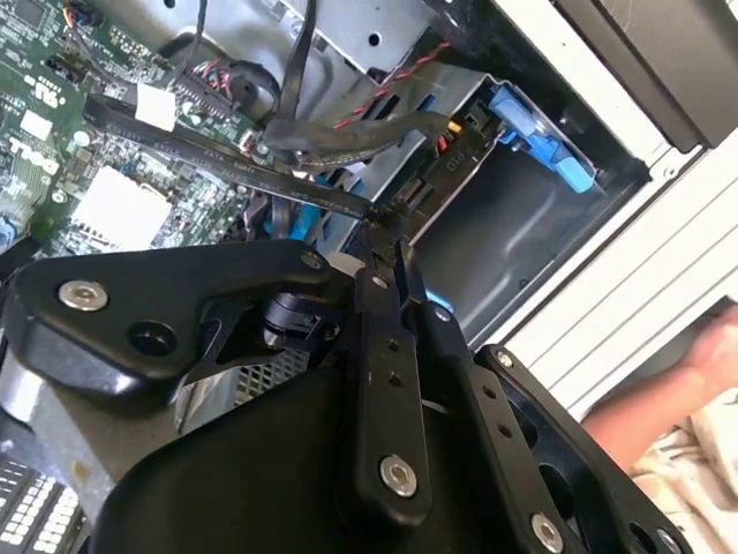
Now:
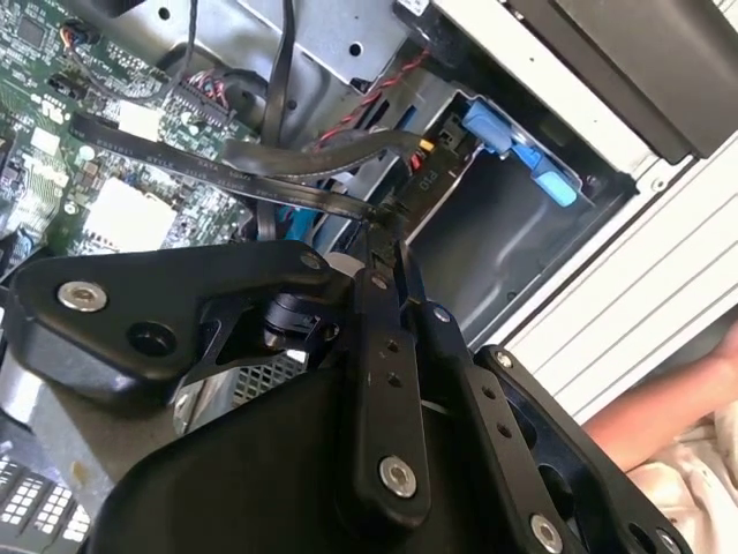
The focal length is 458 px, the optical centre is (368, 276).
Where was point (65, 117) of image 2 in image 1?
[59, 101]
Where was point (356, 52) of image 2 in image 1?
[375, 42]
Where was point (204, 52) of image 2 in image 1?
[208, 43]
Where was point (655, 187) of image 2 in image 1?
[667, 174]
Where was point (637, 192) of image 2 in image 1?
[650, 178]
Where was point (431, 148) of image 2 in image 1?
[459, 130]
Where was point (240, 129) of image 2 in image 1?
[242, 122]
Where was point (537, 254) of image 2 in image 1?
[548, 243]
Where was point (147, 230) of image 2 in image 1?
[139, 222]
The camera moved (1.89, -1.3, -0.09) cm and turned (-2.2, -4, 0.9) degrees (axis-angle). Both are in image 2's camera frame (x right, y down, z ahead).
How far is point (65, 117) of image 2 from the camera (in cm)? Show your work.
In image 1: (59, 101)
Lens distortion: small
With the camera's turn undone = (59, 101) rotated by (2.2, 4, -0.9) degrees = (97, 93)
Parallax in x = 97 - 65 = 32 px
Pixels from centre = 97 - 368 = -271 px
Depth = (focal length * move right - pixels from centre * move ahead) / parallax = (458 * 1.89 - (-271) * (-0.09)) / 32 = (865.62 - 24.39) / 32 = 841.23 / 32 = 26.3 cm
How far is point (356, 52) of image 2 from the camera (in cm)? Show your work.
In image 1: (375, 42)
Lens distortion: small
With the camera's turn undone = (375, 42) rotated by (2.2, 4, -0.9) degrees = (404, 18)
Parallax in x = 404 - 356 = 48 px
Pixels from centre = 404 - 368 = 36 px
Depth = (focal length * move right - pixels from centre * move ahead) / parallax = (458 * 1.89 - 36 * (-0.09)) / 48 = (865.62 - (-3.24)) / 48 = 868.86 / 48 = 18.1 cm
